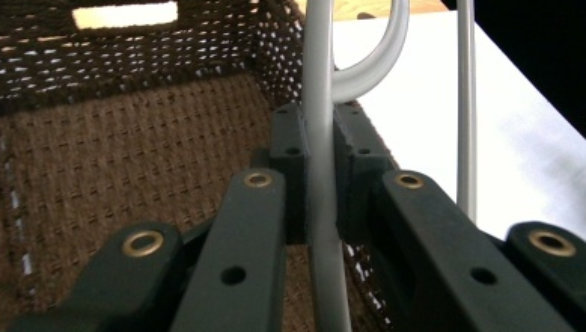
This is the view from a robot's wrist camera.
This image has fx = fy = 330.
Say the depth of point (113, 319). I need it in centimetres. 4.7cm from the camera.
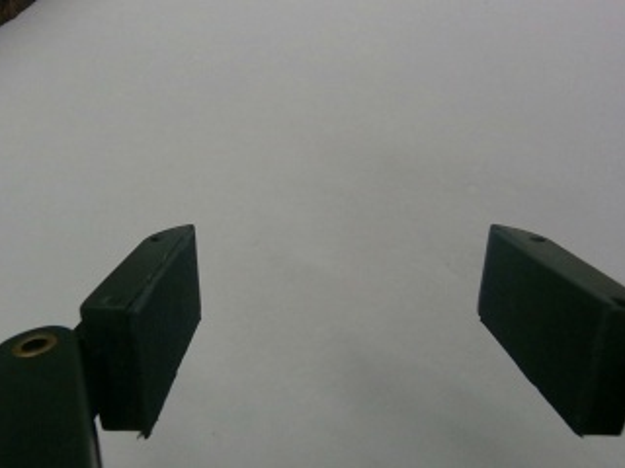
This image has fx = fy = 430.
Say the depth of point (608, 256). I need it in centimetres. 16.6cm from the camera.
